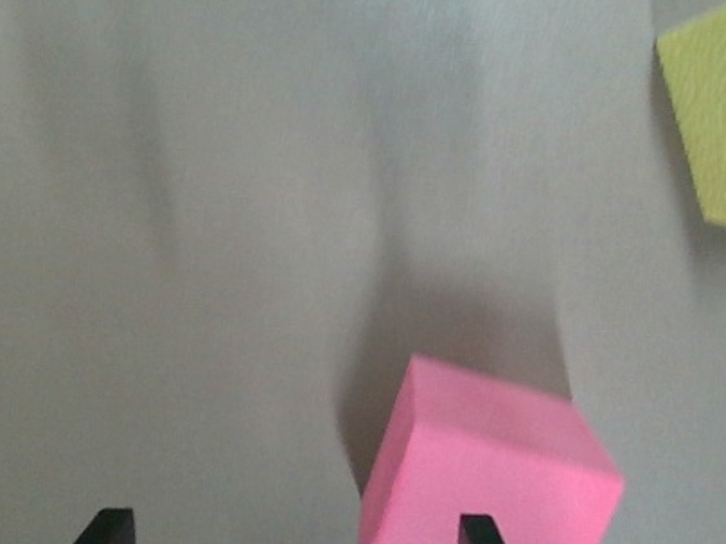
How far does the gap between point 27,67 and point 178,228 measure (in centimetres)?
7.5

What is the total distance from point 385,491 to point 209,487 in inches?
3.54

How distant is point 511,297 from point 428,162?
0.177ft

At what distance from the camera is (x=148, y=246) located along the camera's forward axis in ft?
0.805

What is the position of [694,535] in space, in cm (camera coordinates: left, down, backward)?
(-12.0, 9.6, -25.2)

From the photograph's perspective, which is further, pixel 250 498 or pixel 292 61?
pixel 250 498

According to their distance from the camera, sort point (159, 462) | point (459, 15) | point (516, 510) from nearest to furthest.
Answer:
point (516, 510)
point (459, 15)
point (159, 462)

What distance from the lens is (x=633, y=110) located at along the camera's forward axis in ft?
0.751

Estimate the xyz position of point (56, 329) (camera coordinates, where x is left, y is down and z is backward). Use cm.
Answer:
(11.3, 2.1, -25.3)

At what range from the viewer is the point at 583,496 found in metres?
0.183

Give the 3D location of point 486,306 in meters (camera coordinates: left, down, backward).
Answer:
(-0.042, 0.012, -0.242)

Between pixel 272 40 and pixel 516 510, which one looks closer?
pixel 516 510

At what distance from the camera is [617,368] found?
24.3 centimetres

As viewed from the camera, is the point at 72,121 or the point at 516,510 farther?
the point at 72,121

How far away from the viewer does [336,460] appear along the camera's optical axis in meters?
0.255

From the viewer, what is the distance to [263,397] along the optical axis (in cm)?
25.2

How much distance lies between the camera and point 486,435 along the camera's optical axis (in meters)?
0.188

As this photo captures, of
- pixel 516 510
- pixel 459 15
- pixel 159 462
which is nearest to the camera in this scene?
pixel 516 510

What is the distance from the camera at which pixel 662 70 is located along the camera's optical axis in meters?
0.226

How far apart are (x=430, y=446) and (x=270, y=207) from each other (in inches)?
4.01

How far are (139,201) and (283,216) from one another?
2.01 inches

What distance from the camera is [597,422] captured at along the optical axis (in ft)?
0.810

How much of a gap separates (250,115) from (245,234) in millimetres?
40
